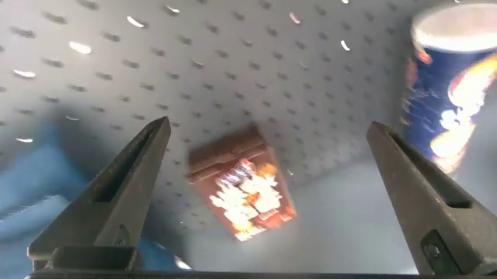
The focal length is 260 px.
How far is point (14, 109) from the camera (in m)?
0.214
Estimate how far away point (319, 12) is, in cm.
23.5
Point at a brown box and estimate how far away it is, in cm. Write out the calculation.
Location: (237, 179)
Edge pixels: (207, 201), (280, 169)
Span in the image = √((280 - 207)² + (201 - 169)²) = 80 px
Physical span ≈ 8.8 cm
Depth = focal length × physical span / span in the image = 260 × 8.8 / 80 = 28.6 cm
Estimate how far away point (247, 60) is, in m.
0.243
